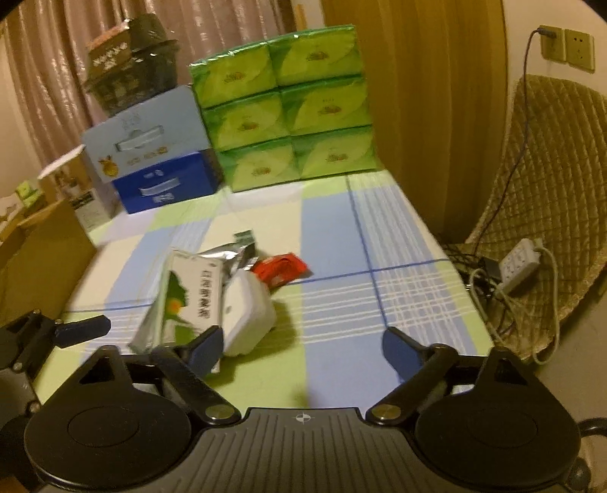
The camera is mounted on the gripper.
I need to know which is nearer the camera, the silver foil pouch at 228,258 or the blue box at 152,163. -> The silver foil pouch.
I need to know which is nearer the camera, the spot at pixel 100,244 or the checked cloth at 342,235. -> The checked cloth at 342,235.
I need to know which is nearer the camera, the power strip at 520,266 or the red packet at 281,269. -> The red packet.
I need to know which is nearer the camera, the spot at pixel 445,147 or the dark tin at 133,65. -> The dark tin at 133,65.
